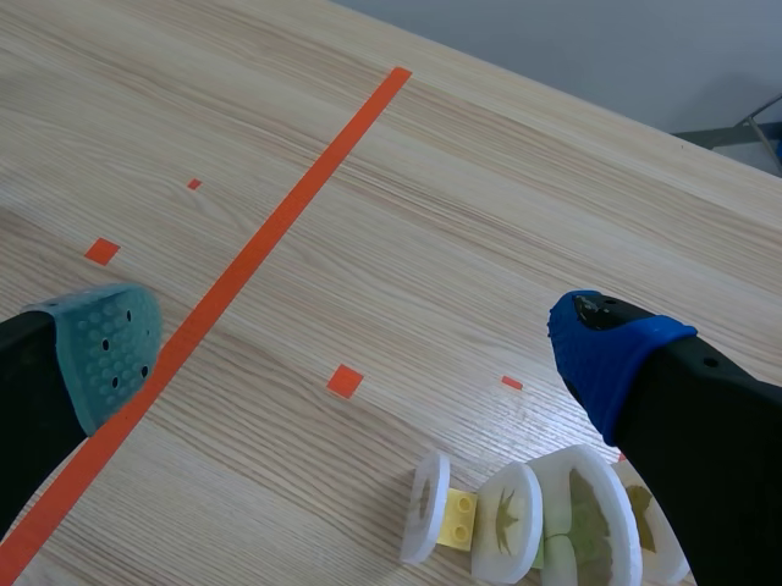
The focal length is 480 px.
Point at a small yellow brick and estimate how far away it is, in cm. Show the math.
Location: (460, 517)
Edges: (452, 548), (465, 490)
Apparent span = √((465 − 452)² + (548 − 490)²) = 59 px
Actual span ≈ 3.4 cm
Depth = focal length × actual span / apparent span = 480 × 3.4 / 59 = 27.7 cm
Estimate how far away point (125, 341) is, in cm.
9.8
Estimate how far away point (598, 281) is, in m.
0.403
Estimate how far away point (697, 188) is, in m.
0.466
